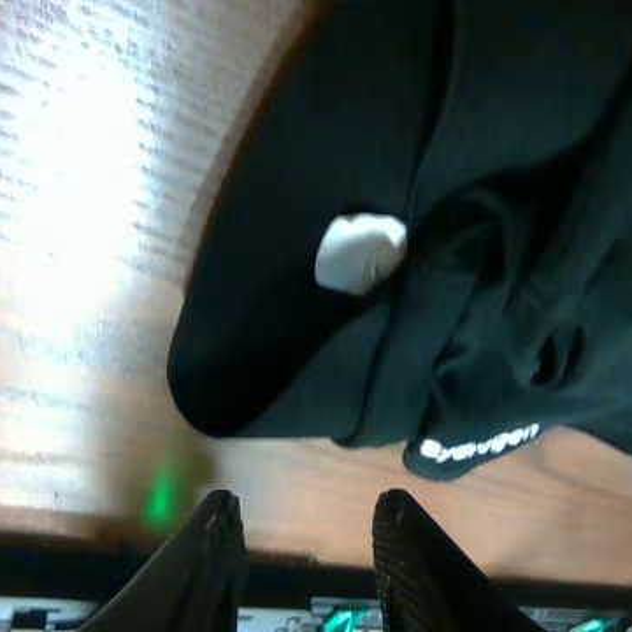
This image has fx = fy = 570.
The distance separating the fabric near (611, 160) from the fingertips is 5.2 in.
The TCP reaches the white tag near (359, 260) after a tool-frame translation of 0.6 in to the right, 0.4 in up and 3.8 in forward.
The white logo is located 5.5 in from the end effector's fingertips.
